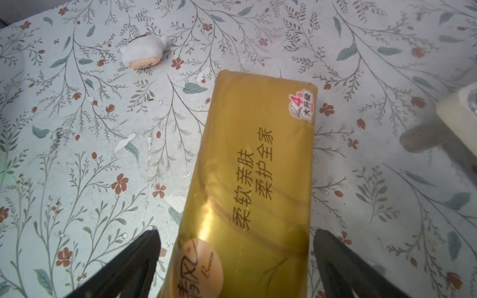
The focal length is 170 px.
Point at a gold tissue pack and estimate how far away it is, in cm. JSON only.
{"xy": [241, 249], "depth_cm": 8.8}
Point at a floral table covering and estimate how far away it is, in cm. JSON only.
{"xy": [103, 125], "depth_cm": 21.2}
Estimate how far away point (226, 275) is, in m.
0.085
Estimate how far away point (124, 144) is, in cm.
20.1
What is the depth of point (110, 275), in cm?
6.1
